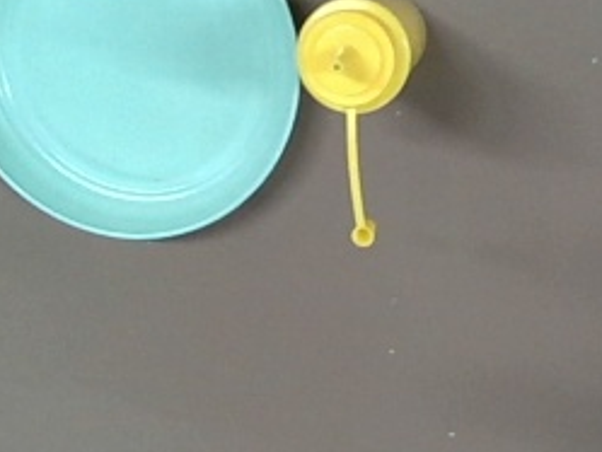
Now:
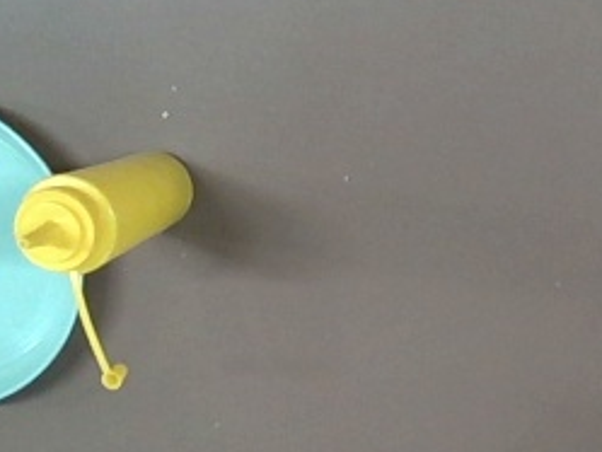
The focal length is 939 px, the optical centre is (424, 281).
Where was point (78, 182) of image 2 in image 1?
[376, 9]
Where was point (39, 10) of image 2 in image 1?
out of view
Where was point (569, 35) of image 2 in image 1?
out of view
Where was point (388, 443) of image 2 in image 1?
[569, 349]
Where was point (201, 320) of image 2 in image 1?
[402, 186]
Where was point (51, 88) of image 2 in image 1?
out of view
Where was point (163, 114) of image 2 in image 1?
out of view
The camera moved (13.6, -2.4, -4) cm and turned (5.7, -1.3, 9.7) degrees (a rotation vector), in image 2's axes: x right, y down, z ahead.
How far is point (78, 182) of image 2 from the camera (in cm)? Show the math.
Match in image 1: (376, 9)
Lens distortion: small
Without the rotation = (376, 9) rotated by (-5.7, 1.3, -9.7) degrees = (362, 117)
Shift in x = 362 - 78 = 284 px
Pixels from centre = 362 - 424 = -62 px
Depth = (focal length * move right - pixels from centre * move ahead) / shift = (939 * 13.6 - (-62) * (-4)) / 284 = (12770.4 - 248) / 284 = 12522.4 / 284 = 44.1 cm
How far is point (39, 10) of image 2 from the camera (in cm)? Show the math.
Match in image 1: out of view, so can't triangulate
Depth: about 55.1 cm
